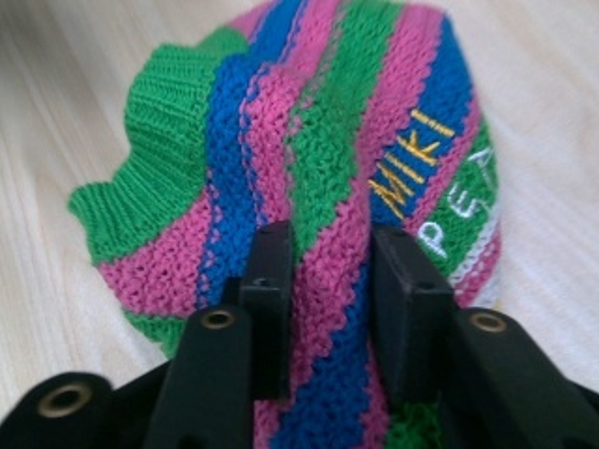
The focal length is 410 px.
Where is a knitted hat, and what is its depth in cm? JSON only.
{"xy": [304, 120], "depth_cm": 9.2}
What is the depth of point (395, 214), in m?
0.107
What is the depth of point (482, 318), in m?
0.068
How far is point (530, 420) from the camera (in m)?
0.047
